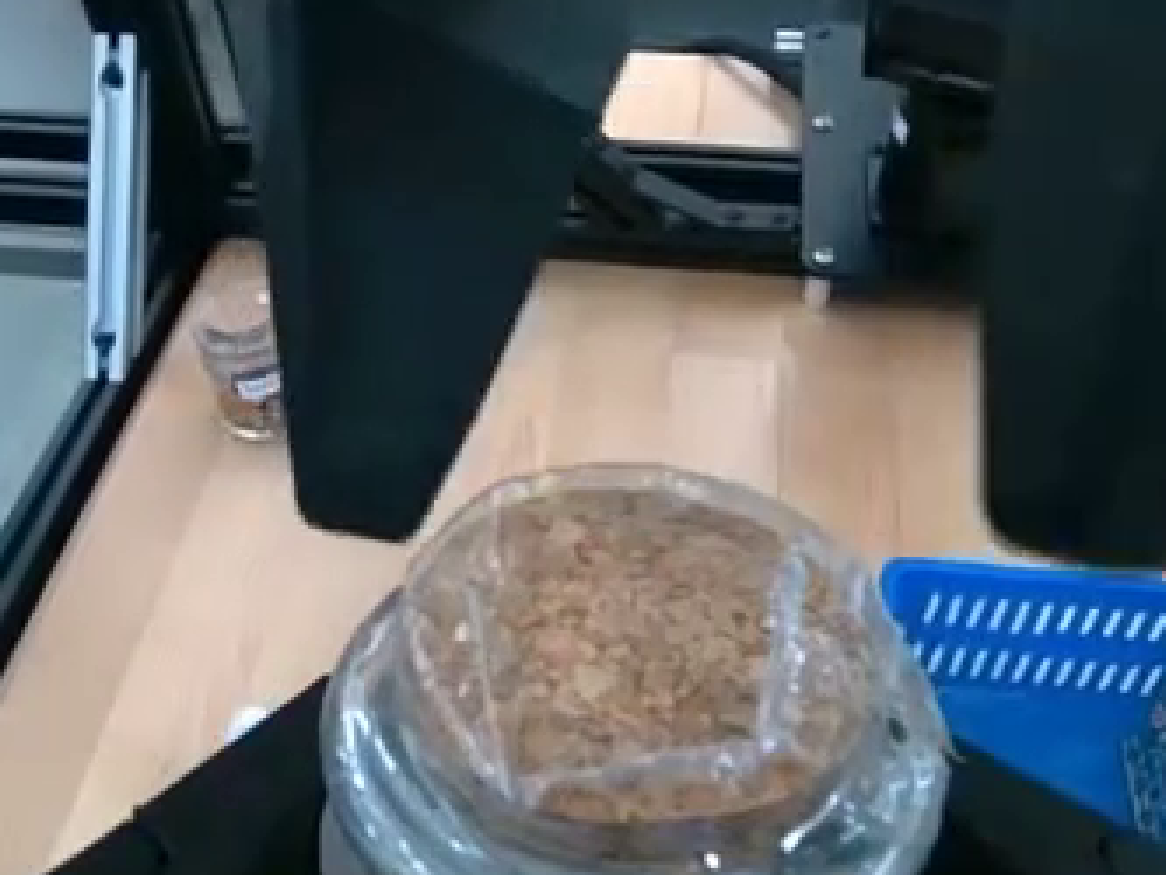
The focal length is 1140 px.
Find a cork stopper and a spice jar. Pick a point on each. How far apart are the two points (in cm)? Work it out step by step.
Cork stopper: pixel (635, 607), depth ≈ 7.3 cm
Spice jar: pixel (635, 736), depth ≈ 6.4 cm
Offset across the image ≈ 0.7 cm
Depth offset = 7.3 - 6.4 = 0.9 cm
Total distance = sqrt(offset across the image^2 + depth offset^2) = sqrt(0.7^2 + 0.9^2) = 1.1 cm
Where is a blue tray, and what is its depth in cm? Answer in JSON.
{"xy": [1045, 645], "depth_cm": 37.7}
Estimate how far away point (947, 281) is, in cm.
50.7
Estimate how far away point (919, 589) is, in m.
0.37
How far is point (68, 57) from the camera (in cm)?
224.8
